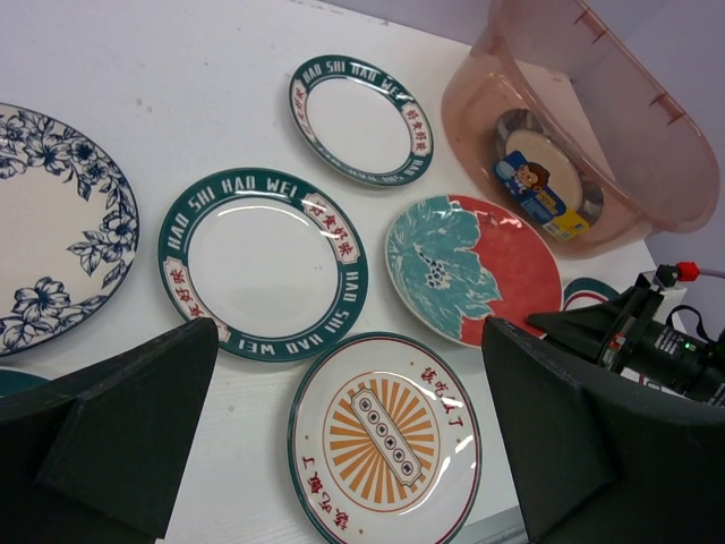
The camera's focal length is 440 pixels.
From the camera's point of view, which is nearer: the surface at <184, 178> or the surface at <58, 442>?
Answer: The surface at <58, 442>.
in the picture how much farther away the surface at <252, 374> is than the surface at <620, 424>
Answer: 12.4 in.
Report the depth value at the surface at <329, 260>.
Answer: 18.1 in.
